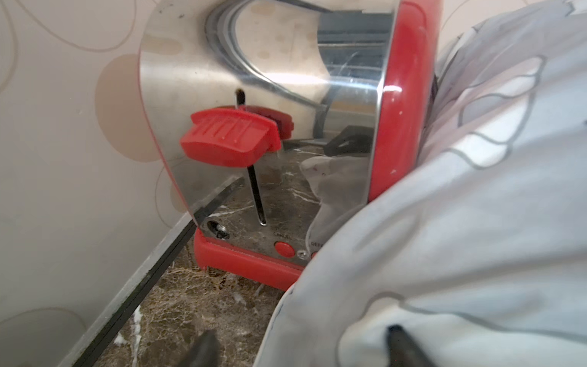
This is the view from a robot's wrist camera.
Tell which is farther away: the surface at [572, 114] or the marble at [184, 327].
the marble at [184, 327]
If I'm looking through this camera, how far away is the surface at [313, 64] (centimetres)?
10.9 cm
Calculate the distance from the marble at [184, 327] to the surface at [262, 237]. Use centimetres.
11.2 cm
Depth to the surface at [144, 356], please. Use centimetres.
20.1 cm
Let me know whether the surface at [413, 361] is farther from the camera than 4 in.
no
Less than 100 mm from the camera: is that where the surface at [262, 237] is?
no
